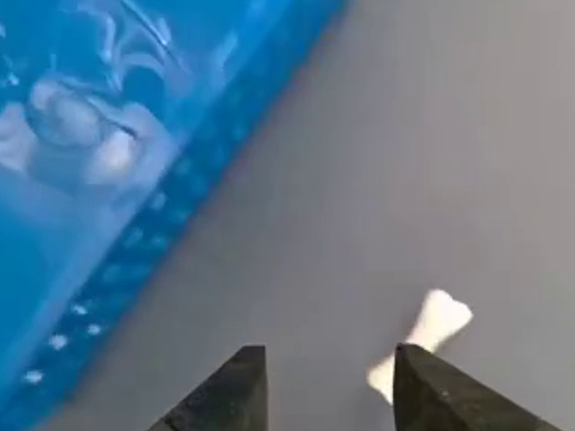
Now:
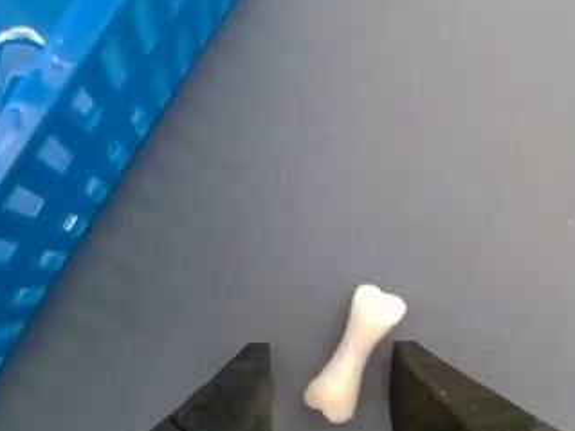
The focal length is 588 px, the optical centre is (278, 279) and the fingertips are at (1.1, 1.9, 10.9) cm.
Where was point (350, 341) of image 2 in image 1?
[418, 336]
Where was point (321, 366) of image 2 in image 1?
[384, 356]
